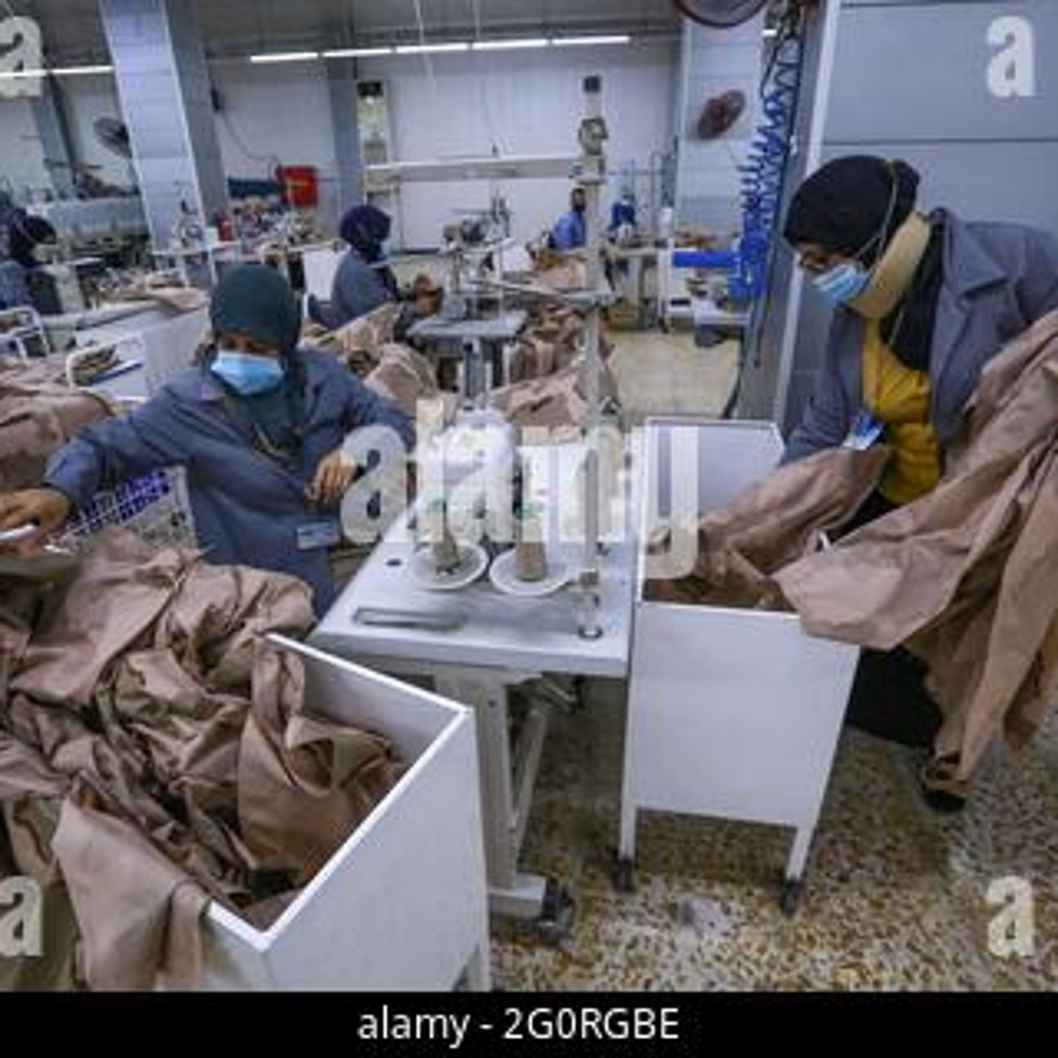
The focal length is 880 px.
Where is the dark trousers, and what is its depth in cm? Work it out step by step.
Location: (891, 676)
Endpoints: (871, 494), (904, 745)
Span in the image = √((904 − 871)² + (745 − 494)²) = 253 px
Actual span ≈ 51.2 cm
Depth = focal length × actual span ÷ span in the image = 880 × 51.2 ÷ 253 = 178.1 cm
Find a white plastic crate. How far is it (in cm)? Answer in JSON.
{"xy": [385, 857], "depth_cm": 101.8}
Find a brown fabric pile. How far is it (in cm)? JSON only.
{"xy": [94, 755], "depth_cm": 110.2}
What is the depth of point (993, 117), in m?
1.808
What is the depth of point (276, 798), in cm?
109.1
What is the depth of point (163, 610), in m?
1.224
